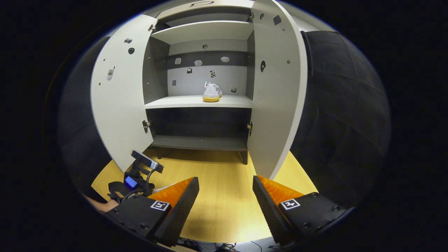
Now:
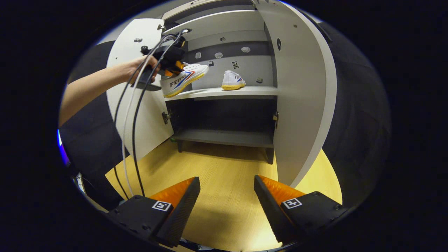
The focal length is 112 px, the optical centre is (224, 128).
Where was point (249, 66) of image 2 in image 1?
[226, 75]
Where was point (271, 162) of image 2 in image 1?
[245, 163]
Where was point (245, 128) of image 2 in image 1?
[220, 134]
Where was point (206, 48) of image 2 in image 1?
[187, 54]
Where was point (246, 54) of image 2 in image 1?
[224, 64]
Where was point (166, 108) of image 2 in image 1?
[146, 116]
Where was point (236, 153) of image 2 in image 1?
[213, 156]
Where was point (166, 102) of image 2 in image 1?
[146, 110]
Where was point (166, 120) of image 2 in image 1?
[146, 128]
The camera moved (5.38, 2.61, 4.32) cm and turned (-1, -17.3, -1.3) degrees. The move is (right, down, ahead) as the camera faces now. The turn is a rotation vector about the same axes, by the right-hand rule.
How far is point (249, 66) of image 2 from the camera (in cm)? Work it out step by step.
In image 1: (226, 75)
Lens distortion: too large to triangulate
Depth ≈ 49.9 cm
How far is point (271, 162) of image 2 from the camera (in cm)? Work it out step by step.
In image 1: (245, 163)
Lens distortion: too large to triangulate
Depth ≈ 42.7 cm
